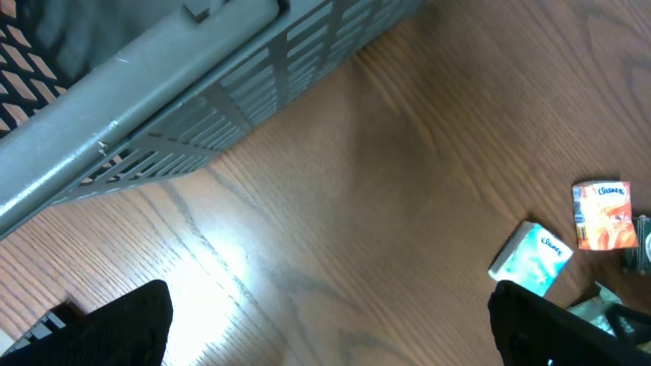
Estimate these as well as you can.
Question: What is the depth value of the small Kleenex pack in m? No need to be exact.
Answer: 0.35

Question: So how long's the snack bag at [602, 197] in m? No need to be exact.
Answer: 0.07

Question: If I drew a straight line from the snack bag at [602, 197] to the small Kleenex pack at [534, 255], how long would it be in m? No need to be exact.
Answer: 0.10

